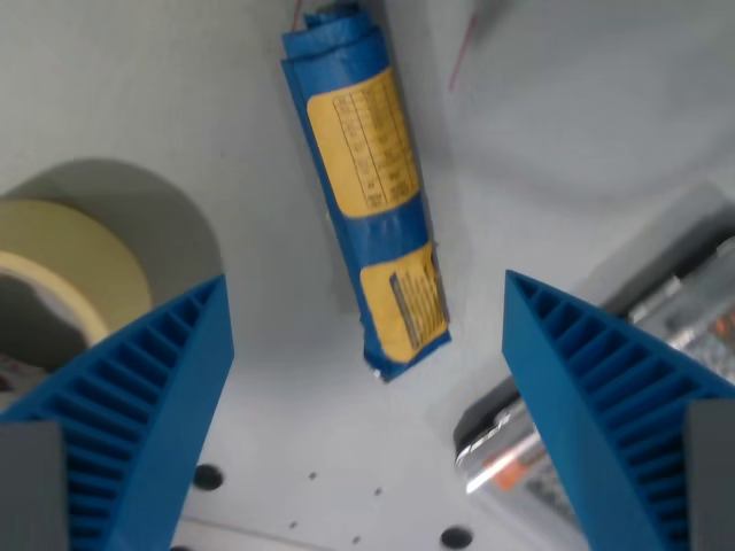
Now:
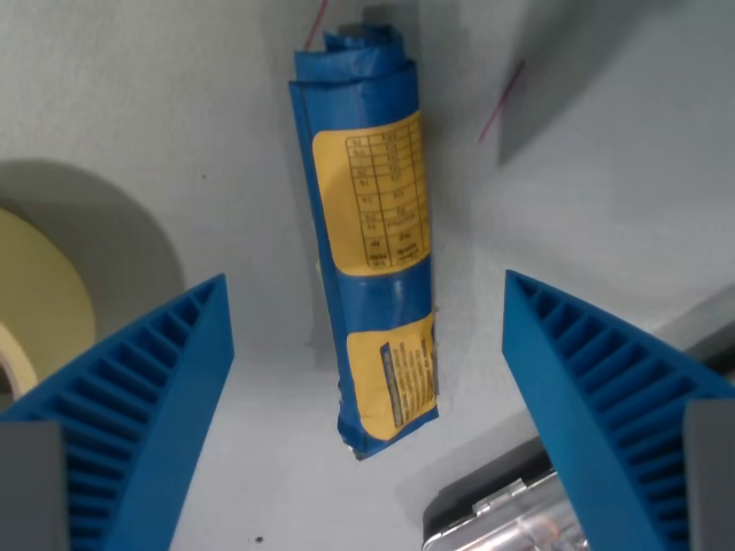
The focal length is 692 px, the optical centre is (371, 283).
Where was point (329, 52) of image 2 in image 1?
[309, 29]
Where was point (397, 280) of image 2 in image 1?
[394, 216]
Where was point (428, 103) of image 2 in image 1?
[401, 62]
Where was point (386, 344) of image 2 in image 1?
[394, 274]
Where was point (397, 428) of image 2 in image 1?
[415, 350]
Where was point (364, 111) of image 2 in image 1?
[344, 73]
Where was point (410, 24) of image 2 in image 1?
out of view
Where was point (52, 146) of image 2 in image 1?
[96, 145]
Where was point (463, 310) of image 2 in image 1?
[459, 242]
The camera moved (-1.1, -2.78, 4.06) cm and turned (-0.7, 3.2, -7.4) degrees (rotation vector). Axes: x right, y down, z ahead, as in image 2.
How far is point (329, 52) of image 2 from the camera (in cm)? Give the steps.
Same point in image 1: (309, 29)
Lens distortion: small
Without the rotation = (309, 29) rotated by (0.7, -3.2, 7.4) degrees = (304, 10)
Shift in y = 10 - 52 = -42 px
Pixels from centre = 10 - 283 = -273 px
Depth = (focal length * move down - pixels from centre * move ahead) / shift = (692 * (-2.78) - (-273) * 4.06) / (-42) = (-1923.76 - (-1108.38)) / (-42) = -815.38 / (-42) = 19.4 cm
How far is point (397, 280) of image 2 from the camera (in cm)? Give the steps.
Same point in image 1: (394, 216)
Lens distortion: small
Without the rotation = (394, 216) rotated by (0.7, -3.2, 7.4) degrees = (364, 209)
Shift in y = 209 - 280 = -71 px
Pixels from centre = 209 - 283 = -74 px
Depth = (focal length * move down - pixels from centre * move ahead) / shift = (692 * (-2.78) - (-74) * 4.06) / (-71) = (-1923.76 - (-300.44)) / (-71) = -1623.32 / (-71) = 22.9 cm
